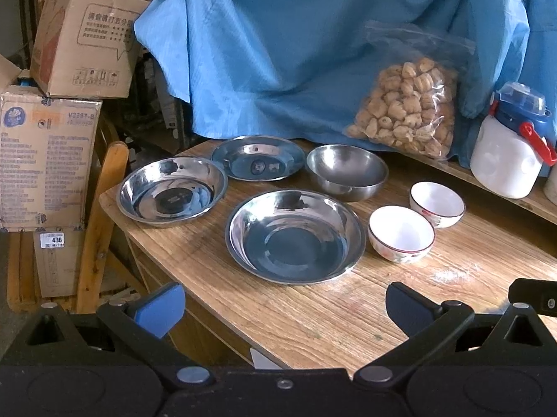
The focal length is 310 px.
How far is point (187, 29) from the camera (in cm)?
45.6
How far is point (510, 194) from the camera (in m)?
0.364
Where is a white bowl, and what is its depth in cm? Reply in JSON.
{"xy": [401, 235], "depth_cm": 38.3}
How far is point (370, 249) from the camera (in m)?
0.385
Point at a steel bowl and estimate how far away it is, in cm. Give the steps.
Position in the image: (292, 237)
Edge pixels: (225, 237), (366, 237)
Apparent size = 366 − 225 = 141 px
True size ≈ 16.4 cm
Depth = focal length × true size / apparent size = 310 × 16.4 / 141 = 36.1 cm
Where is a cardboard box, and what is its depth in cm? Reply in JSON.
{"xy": [85, 45], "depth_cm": 39.0}
